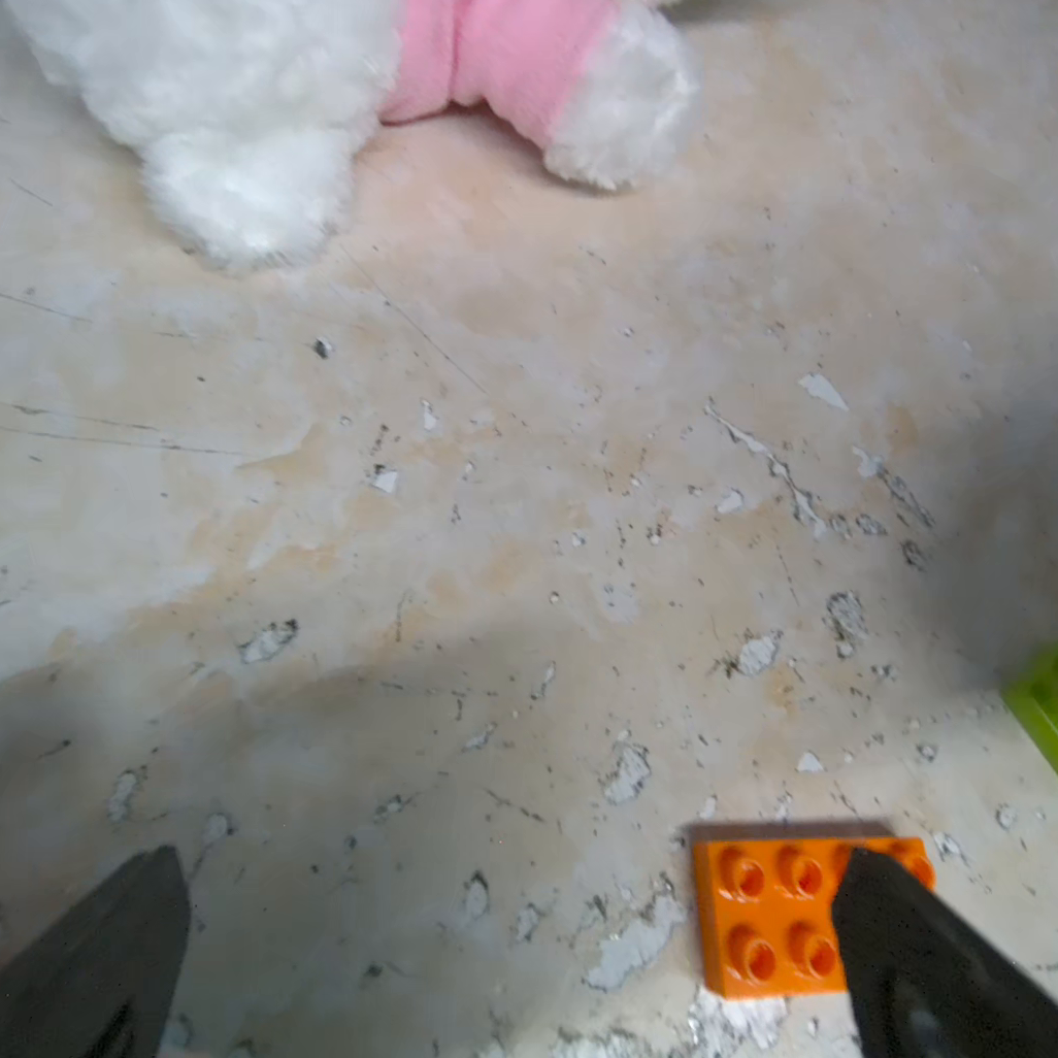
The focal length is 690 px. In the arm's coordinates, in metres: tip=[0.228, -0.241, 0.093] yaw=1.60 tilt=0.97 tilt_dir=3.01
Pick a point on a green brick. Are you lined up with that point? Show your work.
Green brick: at (1054, 699)
Going straight down, the gripper lands at: (445, 884)
Offset right in the picture ≈ 0.181 m
Offset up in the picture ≈ 0.046 m
Picture right, in the arm's axes = (cos(yaw), sin(yaw)) = (cos(1.60), sin(1.60)) = (-0.029, 1.000)
Picture up, in the arm's axes = (-sin(yaw), cos(yaw)) = (-1.000, -0.029)
Move = offset right · picture right + offset up · picture up = 0.181 · (-0.029, 1.000) + 0.046 · (-1.000, -0.029) = (-0.051, 0.180) m
Goal = tip + move = (0.228, -0.241) + (-0.051, 0.180) = (0.177, -0.061) m
Length of the move = √((-0.051)² + 0.180²) = 0.187 m
Lined up (within 0.02 m)? 0.187 ≥ 0.02, so no
